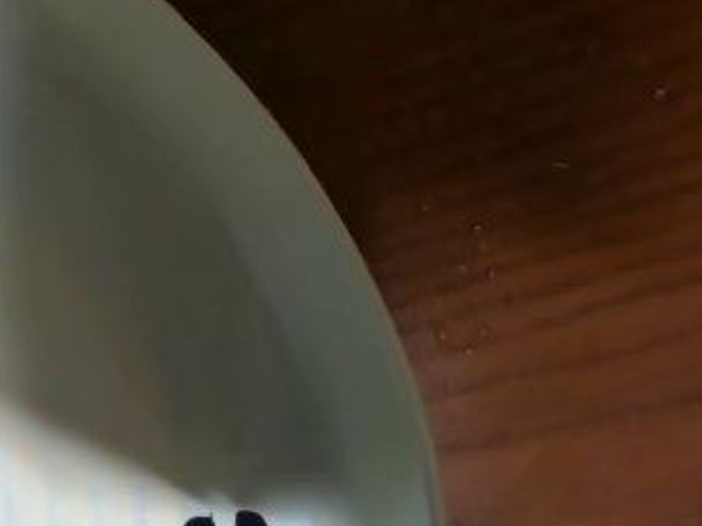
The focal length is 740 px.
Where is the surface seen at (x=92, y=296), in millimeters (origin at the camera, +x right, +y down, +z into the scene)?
(-44, 6, 122)

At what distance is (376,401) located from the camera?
0.449 ft

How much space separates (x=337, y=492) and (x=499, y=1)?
0.089 m

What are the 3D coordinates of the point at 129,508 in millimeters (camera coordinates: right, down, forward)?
(-41, 45, 130)

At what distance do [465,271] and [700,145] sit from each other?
44 mm

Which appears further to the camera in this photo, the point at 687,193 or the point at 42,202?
the point at 687,193

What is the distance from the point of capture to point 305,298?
0.131 meters

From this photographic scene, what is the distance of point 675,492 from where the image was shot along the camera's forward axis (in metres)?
0.154

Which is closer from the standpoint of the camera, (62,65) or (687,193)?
(62,65)

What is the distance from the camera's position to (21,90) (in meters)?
0.113

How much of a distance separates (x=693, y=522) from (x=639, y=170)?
0.235 feet

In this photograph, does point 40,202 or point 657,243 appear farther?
point 657,243

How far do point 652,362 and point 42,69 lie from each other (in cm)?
12.0

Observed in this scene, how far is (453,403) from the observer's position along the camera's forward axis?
0.143 m

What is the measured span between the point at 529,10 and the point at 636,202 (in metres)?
0.038

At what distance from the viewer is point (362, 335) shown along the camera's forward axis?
0.441 ft

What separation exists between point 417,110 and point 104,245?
57 mm

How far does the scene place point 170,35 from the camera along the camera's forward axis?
11.9cm

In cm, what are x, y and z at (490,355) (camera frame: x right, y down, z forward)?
(2.5, 1.7, 14.2)

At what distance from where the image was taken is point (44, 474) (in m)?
0.127

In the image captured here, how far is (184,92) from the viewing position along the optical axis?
120 millimetres
